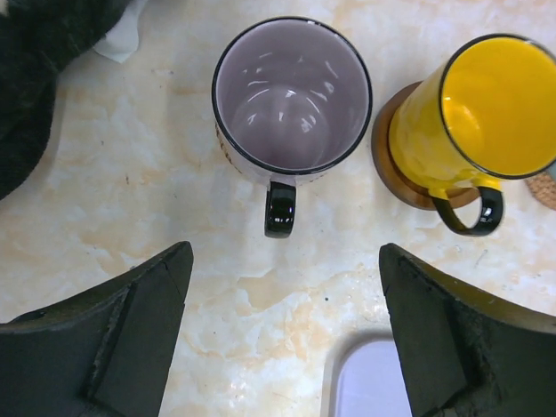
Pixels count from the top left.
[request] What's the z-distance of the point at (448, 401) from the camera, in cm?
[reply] Close to 8.5 cm.
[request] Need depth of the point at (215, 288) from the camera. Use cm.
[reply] I'd say 26.7 cm.
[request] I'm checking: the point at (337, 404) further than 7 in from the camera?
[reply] Yes.
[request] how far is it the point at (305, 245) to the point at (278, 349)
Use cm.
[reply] The distance is about 8.3 cm.
